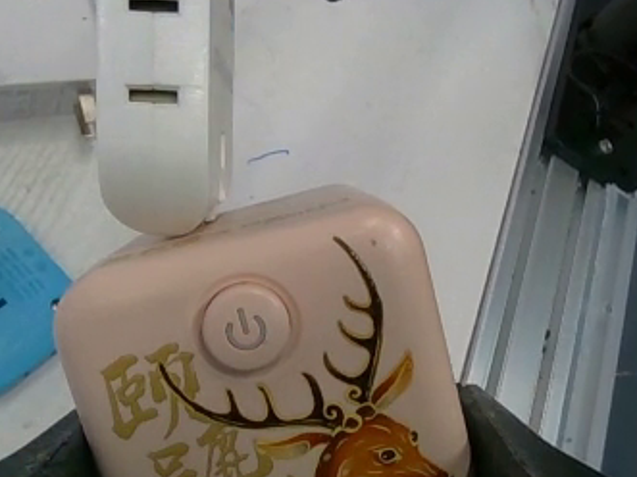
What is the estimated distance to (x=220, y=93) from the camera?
12.1 cm

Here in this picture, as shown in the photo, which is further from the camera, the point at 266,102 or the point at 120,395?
the point at 266,102

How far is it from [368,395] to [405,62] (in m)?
0.35

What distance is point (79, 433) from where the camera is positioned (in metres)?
0.12

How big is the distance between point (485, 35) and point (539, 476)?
0.42m

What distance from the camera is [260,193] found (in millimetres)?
365

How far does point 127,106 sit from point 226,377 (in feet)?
0.14

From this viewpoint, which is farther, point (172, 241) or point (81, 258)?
point (81, 258)

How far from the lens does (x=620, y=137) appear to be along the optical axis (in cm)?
47.4

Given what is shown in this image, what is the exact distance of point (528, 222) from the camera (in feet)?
1.41

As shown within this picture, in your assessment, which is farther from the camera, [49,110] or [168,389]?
[49,110]

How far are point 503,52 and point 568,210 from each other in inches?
4.39

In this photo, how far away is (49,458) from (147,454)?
14mm

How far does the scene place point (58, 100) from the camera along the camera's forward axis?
1.069ft

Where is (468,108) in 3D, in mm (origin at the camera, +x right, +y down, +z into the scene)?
(89, -77, 446)

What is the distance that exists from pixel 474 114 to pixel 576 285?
11.7 centimetres

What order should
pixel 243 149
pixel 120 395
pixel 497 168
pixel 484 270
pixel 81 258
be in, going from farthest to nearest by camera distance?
pixel 497 168 > pixel 484 270 > pixel 243 149 > pixel 81 258 > pixel 120 395

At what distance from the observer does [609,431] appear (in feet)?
1.28

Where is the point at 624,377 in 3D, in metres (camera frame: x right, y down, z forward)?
(0.171, 0.078, 0.411)

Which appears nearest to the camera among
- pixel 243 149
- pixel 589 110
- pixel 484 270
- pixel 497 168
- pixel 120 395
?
pixel 120 395

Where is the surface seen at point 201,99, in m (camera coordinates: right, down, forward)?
(-0.017, -0.020, 0.111)

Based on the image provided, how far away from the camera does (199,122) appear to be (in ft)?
0.36

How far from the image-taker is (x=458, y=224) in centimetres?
41.0
